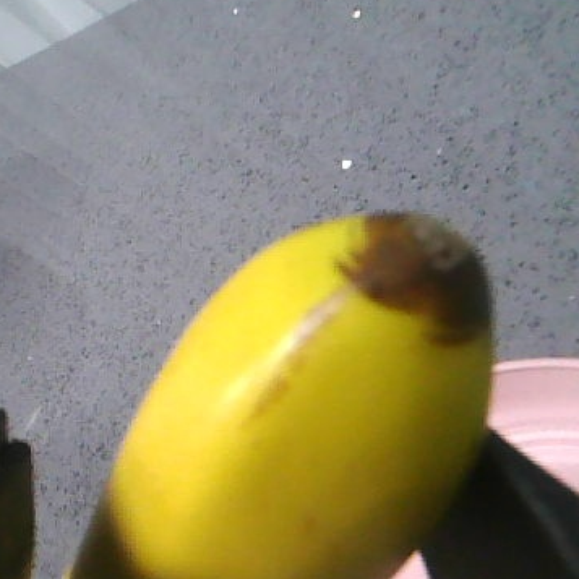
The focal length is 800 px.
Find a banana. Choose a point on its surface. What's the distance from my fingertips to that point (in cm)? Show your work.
Where the fingertips would meet: pixel (218, 461), depth ≈ 11.7 cm
Banana: pixel (305, 435), depth ≈ 8.4 cm
Ahead = object depth - fingertip depth = 8.4 - 11.7 = -3.3 cm
Right of the fingertips ≈ 0.8 cm
Down from the fingertips ≈ -1.2 cm
Total distance = √(ahead² + right² + down²) = √((-3.3)² + 0.8² + (-1.2)²) = 3.6 cm
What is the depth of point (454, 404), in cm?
8.5
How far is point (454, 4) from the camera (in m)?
0.44
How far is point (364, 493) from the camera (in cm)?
8.6
